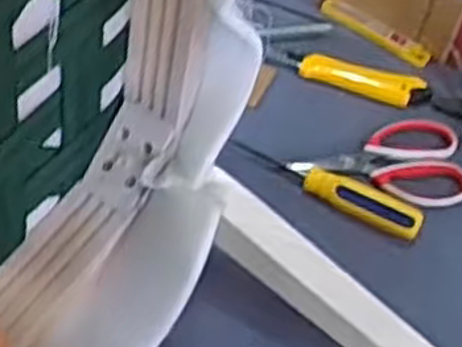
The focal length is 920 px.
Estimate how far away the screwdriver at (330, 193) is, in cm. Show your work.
Edge pixels: (237, 142), (420, 231)
Actual size parallel to the image plane ~ 19.3 cm
Apparent size = sqrt((420 - 237)**2 + (231 - 142)**2) = 203 px
Distance from the camera = focal length * actual size / apparent size = 920 * 19.3 / 203 = 87.5 cm
